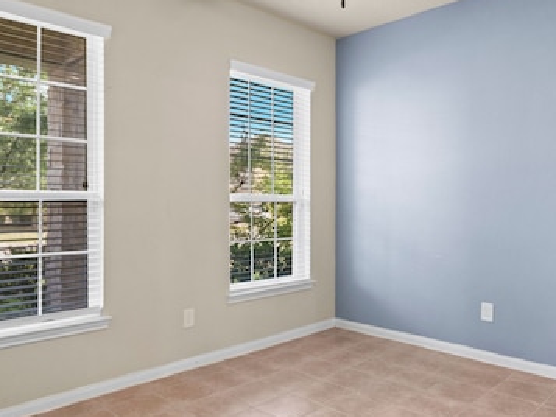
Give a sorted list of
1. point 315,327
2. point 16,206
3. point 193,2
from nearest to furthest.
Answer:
point 16,206
point 193,2
point 315,327

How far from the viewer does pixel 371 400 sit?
9.30 feet

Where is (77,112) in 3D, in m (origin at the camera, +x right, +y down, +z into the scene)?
(-1.19, -0.58, 2.93)

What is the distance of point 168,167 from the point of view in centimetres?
328

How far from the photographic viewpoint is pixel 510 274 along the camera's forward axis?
3313 millimetres

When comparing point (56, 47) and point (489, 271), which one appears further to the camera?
point (489, 271)

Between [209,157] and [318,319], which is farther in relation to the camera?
[318,319]

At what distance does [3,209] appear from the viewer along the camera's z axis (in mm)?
2675

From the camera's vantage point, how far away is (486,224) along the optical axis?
3.43 metres

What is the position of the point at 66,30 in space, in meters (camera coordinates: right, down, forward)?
(-1.22, -1.04, 2.85)

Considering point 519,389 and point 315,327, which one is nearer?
point 519,389

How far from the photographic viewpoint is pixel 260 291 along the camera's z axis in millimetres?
3844

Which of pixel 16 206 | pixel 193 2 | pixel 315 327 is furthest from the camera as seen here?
pixel 315 327

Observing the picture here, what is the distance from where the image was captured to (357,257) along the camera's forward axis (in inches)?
171

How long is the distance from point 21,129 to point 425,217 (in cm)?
288

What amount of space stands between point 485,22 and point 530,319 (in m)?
2.18

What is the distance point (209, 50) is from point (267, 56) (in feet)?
1.87

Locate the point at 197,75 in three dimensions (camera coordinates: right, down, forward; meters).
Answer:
(-0.56, -0.95, 3.41)

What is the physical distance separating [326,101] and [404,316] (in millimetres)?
2047

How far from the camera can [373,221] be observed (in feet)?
13.8

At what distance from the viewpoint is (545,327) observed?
3.14 metres

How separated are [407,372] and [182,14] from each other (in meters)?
2.92

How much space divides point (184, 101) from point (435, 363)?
8.51 feet
